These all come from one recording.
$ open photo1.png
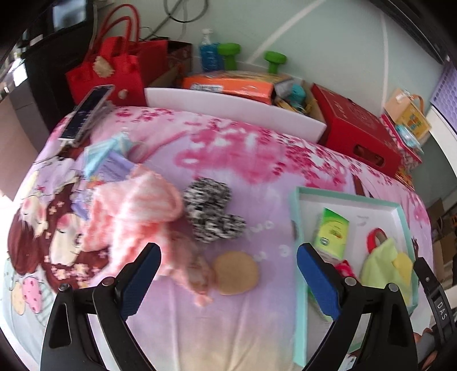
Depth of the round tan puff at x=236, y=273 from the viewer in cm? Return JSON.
{"answer_cm": 17.2}
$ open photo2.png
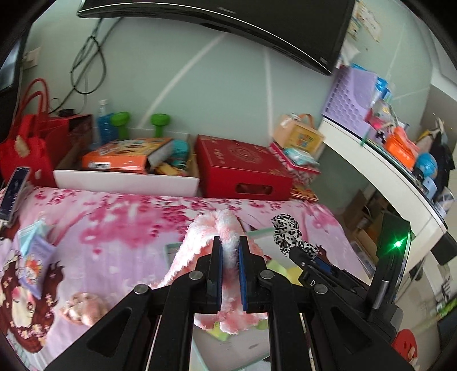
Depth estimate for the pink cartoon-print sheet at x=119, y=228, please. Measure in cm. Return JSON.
{"answer_cm": 29.8}
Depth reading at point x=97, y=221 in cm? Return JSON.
{"answer_cm": 28.6}
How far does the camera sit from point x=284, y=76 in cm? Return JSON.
{"answer_cm": 59.1}
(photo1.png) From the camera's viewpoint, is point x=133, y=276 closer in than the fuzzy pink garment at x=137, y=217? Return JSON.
{"answer": true}
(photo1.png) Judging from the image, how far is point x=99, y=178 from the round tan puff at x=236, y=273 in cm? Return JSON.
{"answer_cm": 21.4}
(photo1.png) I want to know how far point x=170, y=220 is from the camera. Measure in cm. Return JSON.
{"answer_cm": 16.5}
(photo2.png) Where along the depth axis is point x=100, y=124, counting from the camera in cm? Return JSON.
{"answer_cm": 46.8}
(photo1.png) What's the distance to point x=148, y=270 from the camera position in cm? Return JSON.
{"answer_cm": 8.7}
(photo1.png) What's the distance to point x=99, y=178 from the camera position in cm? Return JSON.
{"answer_cm": 19.3}
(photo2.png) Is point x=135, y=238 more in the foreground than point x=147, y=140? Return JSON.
{"answer": true}
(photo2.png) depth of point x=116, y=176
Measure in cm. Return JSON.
{"answer_cm": 36.3}
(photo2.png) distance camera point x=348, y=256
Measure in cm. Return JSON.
{"answer_cm": 42.9}
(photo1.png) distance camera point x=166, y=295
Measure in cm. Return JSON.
{"answer_cm": 16.1}
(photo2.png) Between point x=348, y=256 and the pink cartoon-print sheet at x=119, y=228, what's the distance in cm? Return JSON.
{"answer_cm": 61.5}
